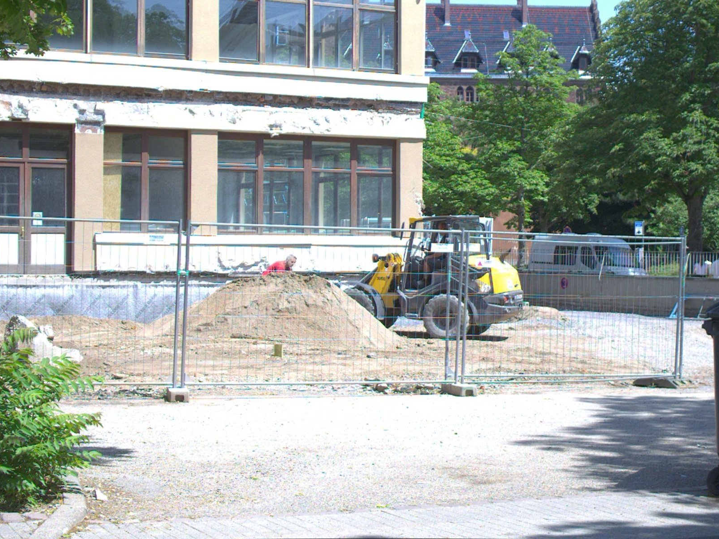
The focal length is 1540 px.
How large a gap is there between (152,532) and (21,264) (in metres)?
28.0

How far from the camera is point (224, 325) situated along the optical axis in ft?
93.1

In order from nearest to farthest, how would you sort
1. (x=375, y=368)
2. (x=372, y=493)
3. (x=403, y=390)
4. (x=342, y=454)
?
(x=372, y=493)
(x=342, y=454)
(x=403, y=390)
(x=375, y=368)

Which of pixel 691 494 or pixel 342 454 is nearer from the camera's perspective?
pixel 691 494

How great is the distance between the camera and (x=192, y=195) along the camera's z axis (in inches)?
1548

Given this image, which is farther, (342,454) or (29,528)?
(342,454)

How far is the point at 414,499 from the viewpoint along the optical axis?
10.5m

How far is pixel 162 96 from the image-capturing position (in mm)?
37318

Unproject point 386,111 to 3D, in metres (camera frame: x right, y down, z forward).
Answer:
(0.69, -4.09, 40.01)

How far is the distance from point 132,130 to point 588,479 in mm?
27056

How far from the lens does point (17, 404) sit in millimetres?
9124

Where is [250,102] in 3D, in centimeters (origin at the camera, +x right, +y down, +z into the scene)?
(-272, -414, 3840)

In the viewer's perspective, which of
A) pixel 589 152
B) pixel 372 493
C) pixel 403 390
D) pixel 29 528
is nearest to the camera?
pixel 29 528

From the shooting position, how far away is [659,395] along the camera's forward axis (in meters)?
19.6

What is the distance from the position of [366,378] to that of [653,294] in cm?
2706

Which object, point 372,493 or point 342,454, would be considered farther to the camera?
point 342,454

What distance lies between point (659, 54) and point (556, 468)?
40455 millimetres

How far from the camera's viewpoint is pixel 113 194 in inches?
1442

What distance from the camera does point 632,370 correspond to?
24627 millimetres

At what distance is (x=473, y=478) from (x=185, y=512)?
270 centimetres

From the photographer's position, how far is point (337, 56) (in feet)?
150

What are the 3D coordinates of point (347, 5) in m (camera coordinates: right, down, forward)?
(-0.32, -6.74, 39.55)

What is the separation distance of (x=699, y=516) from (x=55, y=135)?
1350 inches
